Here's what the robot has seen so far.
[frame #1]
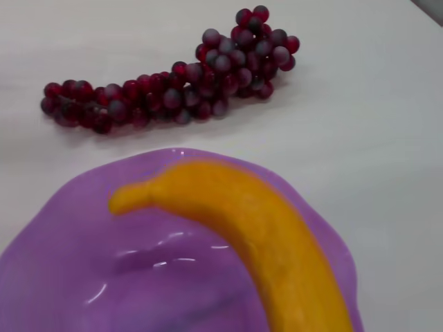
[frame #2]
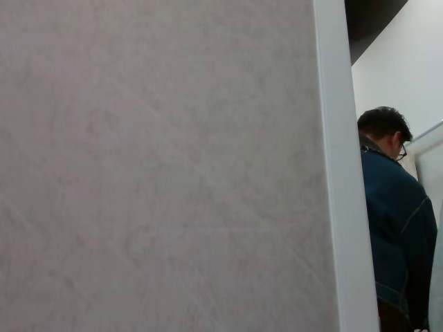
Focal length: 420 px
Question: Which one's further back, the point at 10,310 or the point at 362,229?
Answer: point at 362,229

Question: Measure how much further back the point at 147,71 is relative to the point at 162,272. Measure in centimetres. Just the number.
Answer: 9.9

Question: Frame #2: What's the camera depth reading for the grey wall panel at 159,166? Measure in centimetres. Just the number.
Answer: 64.6

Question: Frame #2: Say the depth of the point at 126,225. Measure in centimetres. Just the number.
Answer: 60.9

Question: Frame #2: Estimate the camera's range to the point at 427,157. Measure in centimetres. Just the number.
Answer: 367.6

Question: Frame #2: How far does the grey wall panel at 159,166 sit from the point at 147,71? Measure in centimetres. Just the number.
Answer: 16.7

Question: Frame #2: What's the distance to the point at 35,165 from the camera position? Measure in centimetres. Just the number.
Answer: 61.6

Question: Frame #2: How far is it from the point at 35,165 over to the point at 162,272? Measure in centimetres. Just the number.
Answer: 24.2

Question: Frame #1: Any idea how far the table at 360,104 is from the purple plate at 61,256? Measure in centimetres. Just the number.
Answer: 33.5

